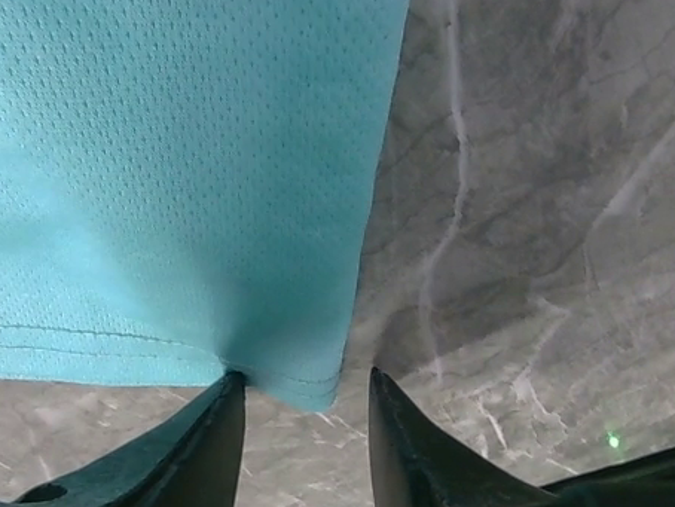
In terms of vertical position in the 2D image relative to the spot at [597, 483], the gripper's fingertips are further up.
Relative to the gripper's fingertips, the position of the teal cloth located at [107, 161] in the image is higher.
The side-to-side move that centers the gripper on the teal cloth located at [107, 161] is 3.1 cm to the left.
